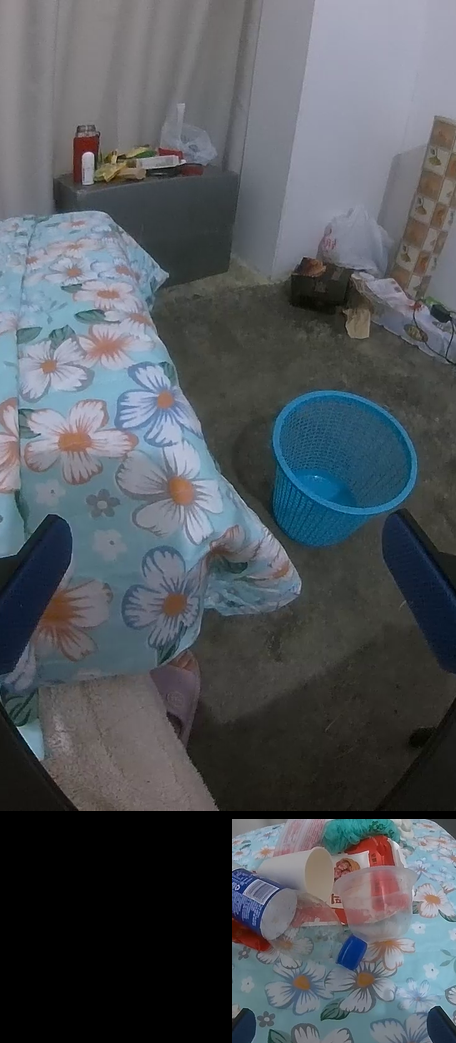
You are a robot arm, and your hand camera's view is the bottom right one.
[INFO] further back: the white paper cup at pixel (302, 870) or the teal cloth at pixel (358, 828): teal cloth
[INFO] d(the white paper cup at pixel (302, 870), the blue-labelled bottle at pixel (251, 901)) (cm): 6.4
